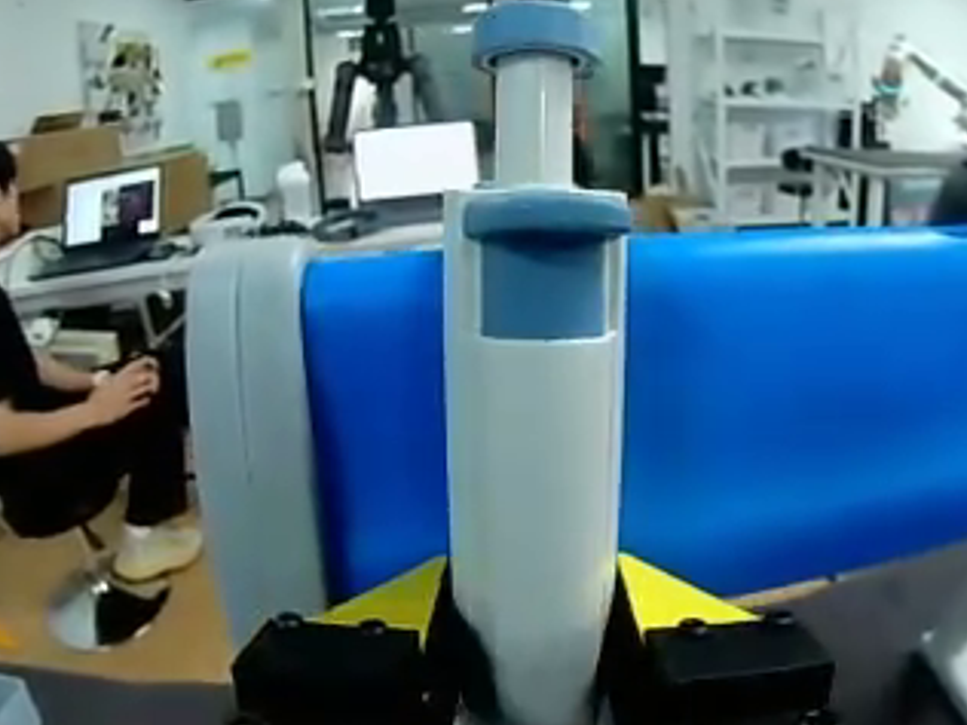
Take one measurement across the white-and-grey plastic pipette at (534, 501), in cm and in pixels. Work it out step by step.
Real size ≈ 2.4 cm
Endpoints: (451, 501), (619, 501)
Size in the image = 619 − 451 = 168 px
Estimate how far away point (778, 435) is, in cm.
10.9
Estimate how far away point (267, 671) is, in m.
0.069
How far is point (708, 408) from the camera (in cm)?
10.8
